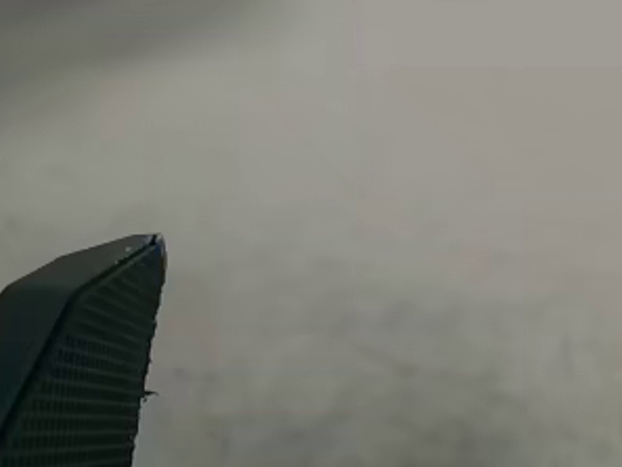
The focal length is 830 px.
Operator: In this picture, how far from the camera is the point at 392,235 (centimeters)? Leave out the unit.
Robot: 20.4
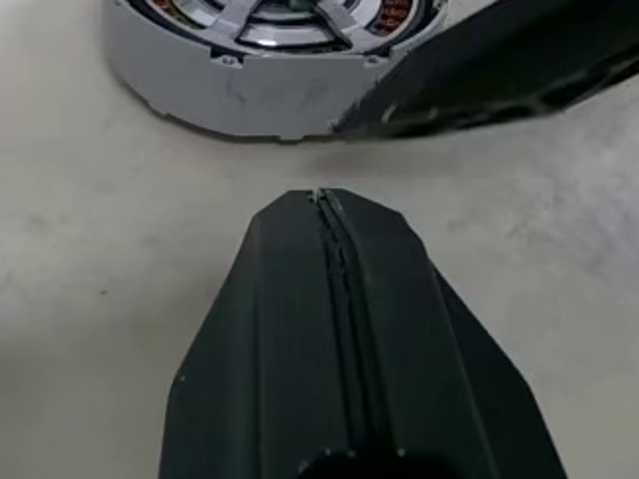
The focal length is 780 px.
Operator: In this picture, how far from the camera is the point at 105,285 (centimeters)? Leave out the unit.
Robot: 15.9
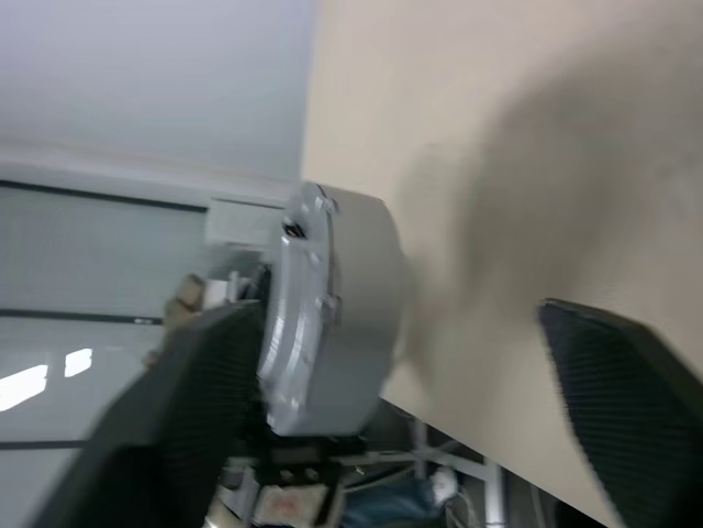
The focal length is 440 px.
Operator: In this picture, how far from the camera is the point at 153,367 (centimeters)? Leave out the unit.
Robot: 6.7
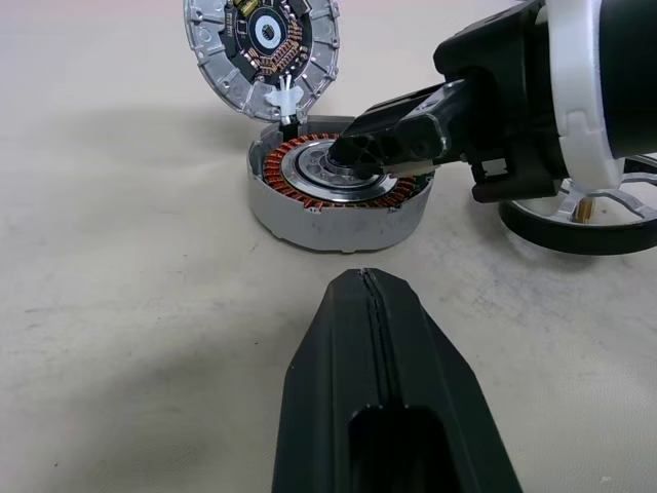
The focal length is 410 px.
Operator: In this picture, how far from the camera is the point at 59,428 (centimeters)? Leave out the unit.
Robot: 12.2
